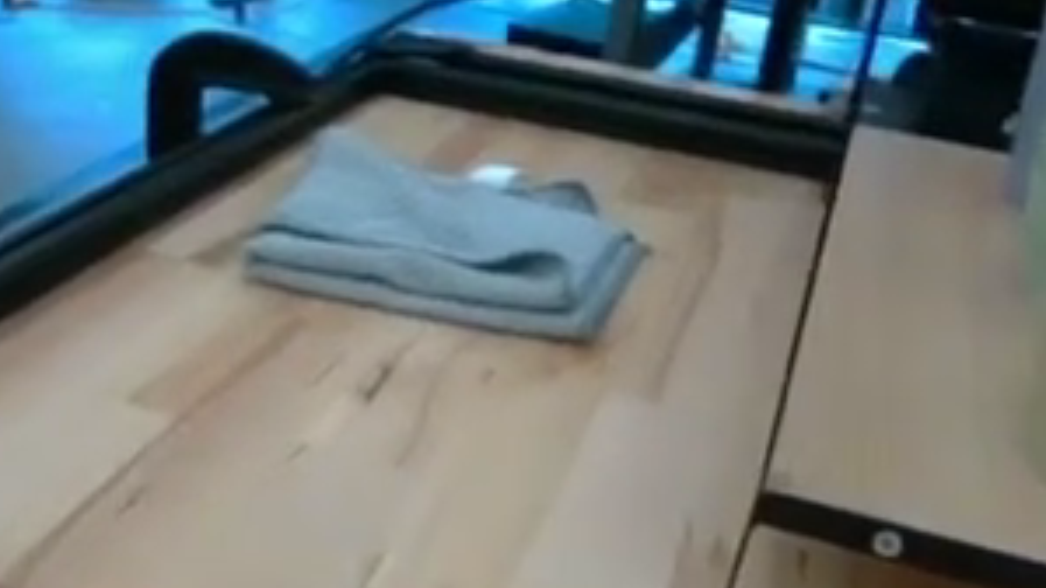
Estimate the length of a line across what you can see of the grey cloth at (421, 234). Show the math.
Actual size ≈ 15.9 cm
Edge pixels: (285, 202), (626, 284)
Size in pixels = √((626 − 285)² + (284 − 202)²) = 351 px
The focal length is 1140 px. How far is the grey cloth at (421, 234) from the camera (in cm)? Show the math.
Depth = focal length × actual size / size in pixels = 1140 × 15.9 / 351 = 51.6 cm
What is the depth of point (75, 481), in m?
0.36
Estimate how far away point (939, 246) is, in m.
0.48
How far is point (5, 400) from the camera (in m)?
0.39
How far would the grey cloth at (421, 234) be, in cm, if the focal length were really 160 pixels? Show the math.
Depth = focal length × actual size / size in pixels = 160 × 15.9 / 351 = 7.2 cm
